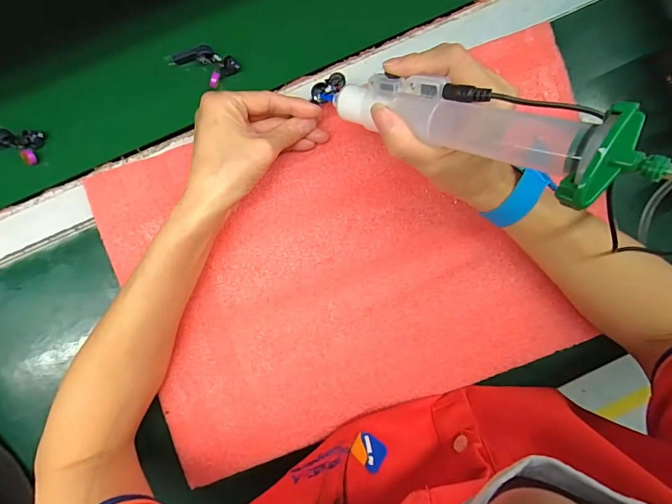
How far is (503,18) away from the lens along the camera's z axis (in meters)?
0.310

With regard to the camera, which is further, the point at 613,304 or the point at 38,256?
the point at 38,256

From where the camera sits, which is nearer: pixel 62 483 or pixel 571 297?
pixel 62 483

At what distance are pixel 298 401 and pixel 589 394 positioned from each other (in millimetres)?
1046

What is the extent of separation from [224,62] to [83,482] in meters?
0.319

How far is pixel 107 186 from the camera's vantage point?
30.4cm

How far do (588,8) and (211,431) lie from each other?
19.17 inches

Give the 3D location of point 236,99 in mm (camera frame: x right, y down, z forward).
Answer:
(-69, -106, 254)

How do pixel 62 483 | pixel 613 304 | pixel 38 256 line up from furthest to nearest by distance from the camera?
pixel 38 256 → pixel 613 304 → pixel 62 483

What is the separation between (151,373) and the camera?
0.933 ft

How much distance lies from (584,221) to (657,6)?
21.4 centimetres

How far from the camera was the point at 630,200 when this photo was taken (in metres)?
0.301

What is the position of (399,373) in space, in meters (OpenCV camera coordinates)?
(0.053, 0.101, 0.311)

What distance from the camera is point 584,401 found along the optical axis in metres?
1.036

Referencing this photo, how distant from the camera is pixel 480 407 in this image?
11.02 inches

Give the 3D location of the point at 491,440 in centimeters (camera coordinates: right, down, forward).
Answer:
(10.5, 12.7, 25.3)

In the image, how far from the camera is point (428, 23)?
0.317 m

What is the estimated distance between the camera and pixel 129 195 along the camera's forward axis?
305 millimetres

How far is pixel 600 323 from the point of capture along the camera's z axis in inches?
11.82

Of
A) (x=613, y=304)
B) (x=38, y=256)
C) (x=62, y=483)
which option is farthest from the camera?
(x=38, y=256)

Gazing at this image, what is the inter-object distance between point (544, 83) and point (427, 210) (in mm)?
146

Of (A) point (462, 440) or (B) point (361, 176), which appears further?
(B) point (361, 176)
